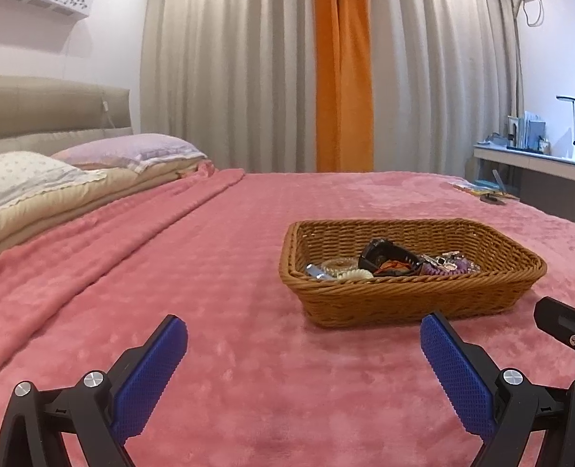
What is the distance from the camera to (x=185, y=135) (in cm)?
209.3

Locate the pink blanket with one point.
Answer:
[257,396]

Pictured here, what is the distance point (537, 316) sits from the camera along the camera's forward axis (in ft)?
0.369

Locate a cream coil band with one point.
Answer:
[355,274]

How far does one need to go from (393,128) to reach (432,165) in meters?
0.425

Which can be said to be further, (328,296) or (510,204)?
(510,204)

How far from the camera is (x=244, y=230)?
1.890ft

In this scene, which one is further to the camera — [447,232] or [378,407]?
[447,232]

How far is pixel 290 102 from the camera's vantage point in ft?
6.283

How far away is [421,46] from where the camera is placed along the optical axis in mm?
1716

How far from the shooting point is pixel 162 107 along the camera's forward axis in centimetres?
201.8

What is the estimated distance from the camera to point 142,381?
7.4cm

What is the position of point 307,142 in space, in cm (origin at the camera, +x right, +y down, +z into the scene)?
(13.9, -64.5, 200.3)

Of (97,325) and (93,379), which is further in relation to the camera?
(97,325)

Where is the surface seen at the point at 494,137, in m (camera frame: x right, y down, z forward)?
(1.525, -0.726, 1.690)

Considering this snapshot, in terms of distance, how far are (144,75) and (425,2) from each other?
2362mm

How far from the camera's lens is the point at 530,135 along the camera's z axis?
1.542 meters

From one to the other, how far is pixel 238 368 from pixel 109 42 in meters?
2.229

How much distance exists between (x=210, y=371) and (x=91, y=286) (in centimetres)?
25.6
